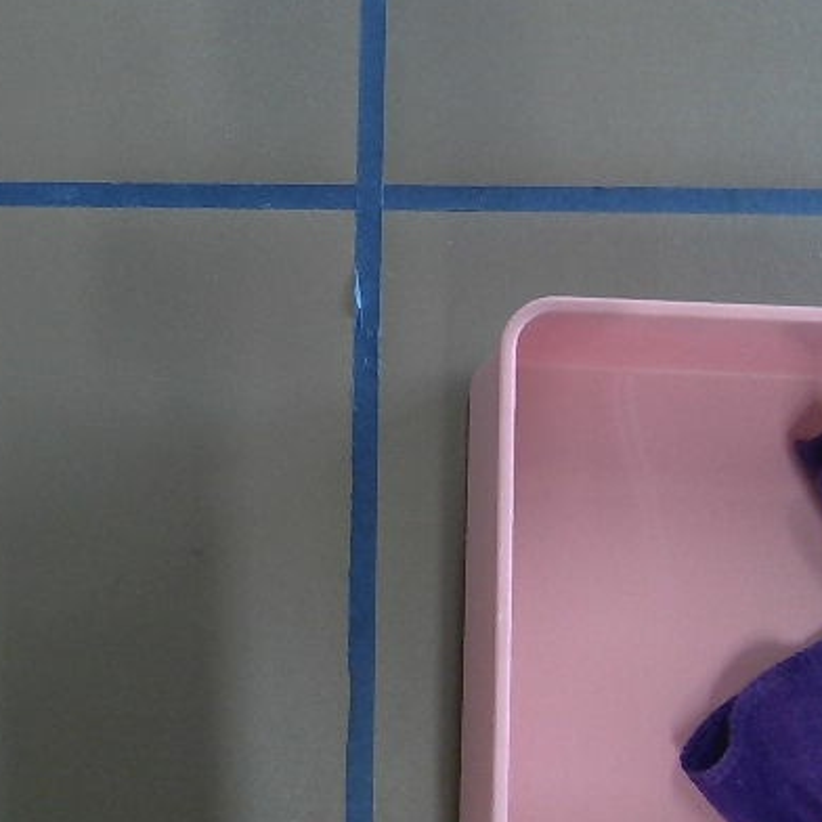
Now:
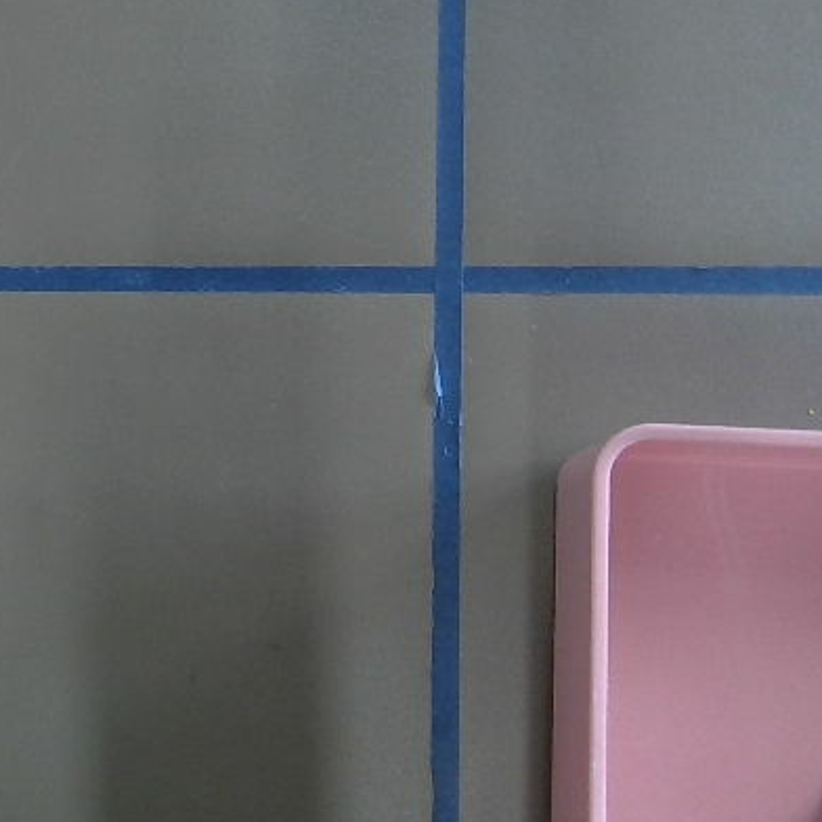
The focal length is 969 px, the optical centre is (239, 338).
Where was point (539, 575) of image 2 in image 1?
[453, 479]
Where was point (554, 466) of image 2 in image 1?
[467, 373]
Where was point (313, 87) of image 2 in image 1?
[240, 10]
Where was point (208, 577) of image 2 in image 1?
[133, 486]
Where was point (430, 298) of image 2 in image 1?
[352, 215]
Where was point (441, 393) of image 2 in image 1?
[361, 305]
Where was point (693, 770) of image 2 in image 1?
[595, 661]
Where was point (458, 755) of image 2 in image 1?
[374, 653]
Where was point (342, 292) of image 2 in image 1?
[267, 208]
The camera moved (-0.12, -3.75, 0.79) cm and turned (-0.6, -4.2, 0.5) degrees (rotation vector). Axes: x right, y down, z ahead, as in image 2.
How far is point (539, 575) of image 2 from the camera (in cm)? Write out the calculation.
In image 1: (453, 479)
Lens distortion: small
With the camera's turn undone = (453, 479) rotated by (0.6, 4.2, -0.5) degrees = (530, 469)
Disparity in y = 469 − 575 = -106 px
Pixels from centre = 469 − 338 = 131 px
Depth = (focal length × move down − pixels from centre × move ahead) / disparity = (969 × (-3.75) − 131 × 0.79) / (-106) = (-3633.75 − 103.49) / (-106) = -3737.24 / (-106) = 35.3 cm
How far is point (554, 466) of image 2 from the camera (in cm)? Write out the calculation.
In image 1: (467, 373)
Lens distortion: small
With the camera's turn undone = (467, 373) rotated by (0.6, 4.2, -0.5) degrees = (544, 361)
Disparity in y = 361 − 466 = -105 px
Pixels from centre = 361 − 338 = 23 px
Depth = (focal length × move down − pixels from centre × move ahead) / disparity = (969 × (-3.75) − 23 × 0.79) / (-105) = (-3633.75 − 18.17) / (-105) = -3651.92 / (-105) = 34.8 cm
